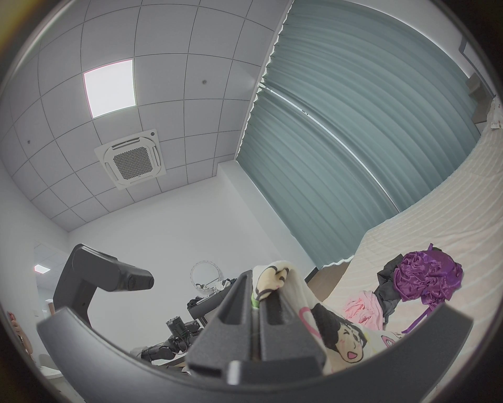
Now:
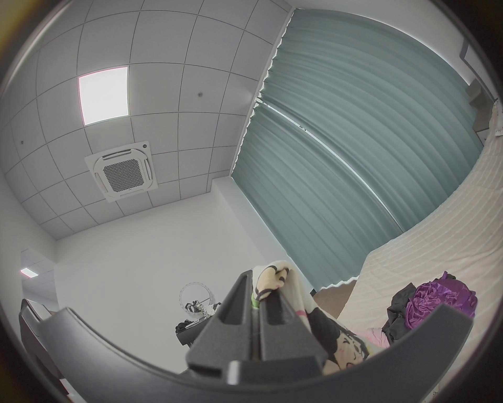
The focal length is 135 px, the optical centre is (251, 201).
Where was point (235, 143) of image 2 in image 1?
[239, 128]
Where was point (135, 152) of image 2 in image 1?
[144, 140]
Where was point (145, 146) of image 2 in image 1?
[152, 133]
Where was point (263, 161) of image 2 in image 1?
[267, 145]
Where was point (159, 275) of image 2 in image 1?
[171, 255]
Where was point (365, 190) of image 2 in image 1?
[364, 172]
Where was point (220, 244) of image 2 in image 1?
[227, 225]
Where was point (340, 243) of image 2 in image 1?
[341, 223]
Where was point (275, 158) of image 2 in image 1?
[278, 142]
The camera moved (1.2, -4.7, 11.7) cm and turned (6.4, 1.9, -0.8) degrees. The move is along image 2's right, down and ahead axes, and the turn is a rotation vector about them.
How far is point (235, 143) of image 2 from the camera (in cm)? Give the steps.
Match in image 1: (239, 128)
Lens distortion: too large to triangulate
Depth ≈ 244.9 cm
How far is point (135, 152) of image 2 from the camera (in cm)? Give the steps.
Match in image 1: (144, 140)
Lens distortion: too large to triangulate
Depth ≈ 140.3 cm
